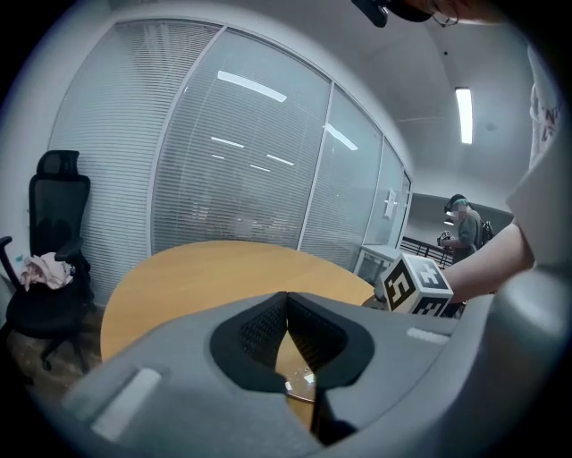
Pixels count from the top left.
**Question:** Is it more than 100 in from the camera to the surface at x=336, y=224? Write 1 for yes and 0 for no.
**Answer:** 0

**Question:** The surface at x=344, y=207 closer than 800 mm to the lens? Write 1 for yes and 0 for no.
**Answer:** 0

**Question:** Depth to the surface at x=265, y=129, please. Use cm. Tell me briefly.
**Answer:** The depth of the surface at x=265, y=129 is 81.5 cm.

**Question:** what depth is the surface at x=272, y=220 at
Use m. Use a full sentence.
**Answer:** The z-distance from the camera to the surface at x=272, y=220 is 1.007 m.

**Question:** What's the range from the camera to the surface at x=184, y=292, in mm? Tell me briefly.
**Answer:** The surface at x=184, y=292 sits 303 mm from the camera.

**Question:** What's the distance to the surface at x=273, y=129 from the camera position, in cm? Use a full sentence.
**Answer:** From the lens, the surface at x=273, y=129 is about 84.0 cm away.

